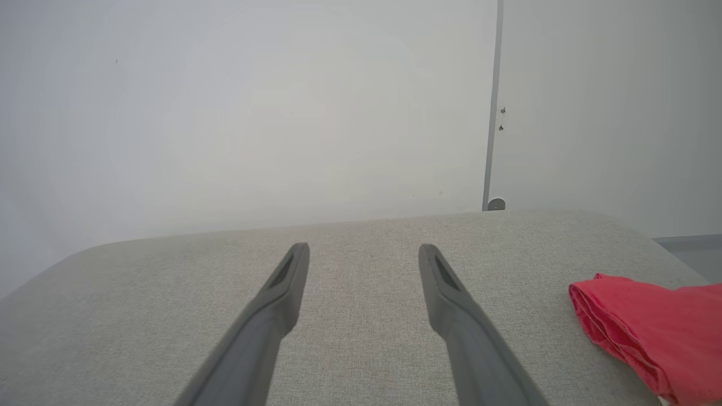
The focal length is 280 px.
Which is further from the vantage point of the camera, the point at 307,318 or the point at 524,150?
the point at 524,150

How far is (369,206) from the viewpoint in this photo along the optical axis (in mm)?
711

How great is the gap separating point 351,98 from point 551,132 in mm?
445

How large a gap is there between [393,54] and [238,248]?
464 millimetres

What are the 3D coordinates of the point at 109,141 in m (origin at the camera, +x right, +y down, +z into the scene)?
(-0.615, -0.148, 0.667)

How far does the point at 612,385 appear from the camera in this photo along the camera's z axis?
20.8cm

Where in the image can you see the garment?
(649, 333)

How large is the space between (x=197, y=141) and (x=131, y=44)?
22.4 centimetres

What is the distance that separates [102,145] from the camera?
0.67m

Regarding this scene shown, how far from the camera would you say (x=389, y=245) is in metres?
0.41

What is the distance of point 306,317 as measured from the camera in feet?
1.00

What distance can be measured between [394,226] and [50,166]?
3.033ft

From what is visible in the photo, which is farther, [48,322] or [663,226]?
[663,226]

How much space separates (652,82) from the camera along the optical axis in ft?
1.76

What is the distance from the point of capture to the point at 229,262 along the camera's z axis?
422mm

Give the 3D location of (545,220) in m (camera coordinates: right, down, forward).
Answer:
(0.293, 0.030, 0.434)

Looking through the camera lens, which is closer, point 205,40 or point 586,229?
point 586,229

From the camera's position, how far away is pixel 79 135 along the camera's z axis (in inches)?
26.14
